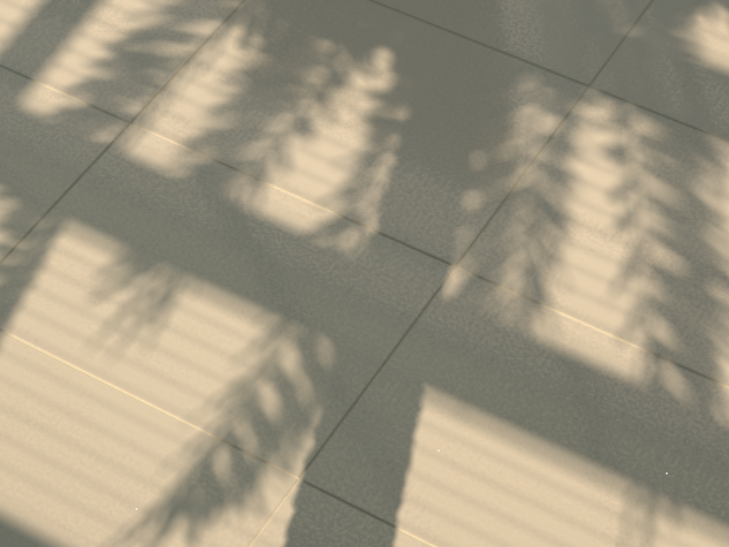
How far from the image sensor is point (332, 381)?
12.6 ft

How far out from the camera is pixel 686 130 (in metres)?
4.40

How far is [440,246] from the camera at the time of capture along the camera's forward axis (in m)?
4.14

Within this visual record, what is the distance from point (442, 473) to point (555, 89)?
1433 millimetres

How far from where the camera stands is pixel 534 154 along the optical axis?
4.36 metres

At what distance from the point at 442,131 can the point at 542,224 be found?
1.53 feet

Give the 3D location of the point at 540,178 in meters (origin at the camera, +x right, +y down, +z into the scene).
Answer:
(0.52, -0.27, 4.30)

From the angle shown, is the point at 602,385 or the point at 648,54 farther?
the point at 648,54

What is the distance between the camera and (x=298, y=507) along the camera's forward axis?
359 cm

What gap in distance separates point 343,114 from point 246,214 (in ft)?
1.58

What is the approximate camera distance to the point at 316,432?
3.74m

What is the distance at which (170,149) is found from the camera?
4437mm

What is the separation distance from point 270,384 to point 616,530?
1014 millimetres

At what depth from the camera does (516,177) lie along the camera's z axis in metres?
4.30

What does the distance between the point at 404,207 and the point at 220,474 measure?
103cm

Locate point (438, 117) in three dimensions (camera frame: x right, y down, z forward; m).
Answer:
(0.23, -0.46, 4.48)

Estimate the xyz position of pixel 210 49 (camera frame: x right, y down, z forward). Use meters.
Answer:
(-0.48, -0.67, 4.71)

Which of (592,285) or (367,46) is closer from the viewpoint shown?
(592,285)

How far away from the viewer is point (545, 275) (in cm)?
405

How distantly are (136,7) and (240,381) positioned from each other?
60.5 inches

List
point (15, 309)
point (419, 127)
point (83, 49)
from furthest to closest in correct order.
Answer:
1. point (83, 49)
2. point (419, 127)
3. point (15, 309)

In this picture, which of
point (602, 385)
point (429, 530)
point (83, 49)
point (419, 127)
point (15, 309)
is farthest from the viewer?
point (83, 49)
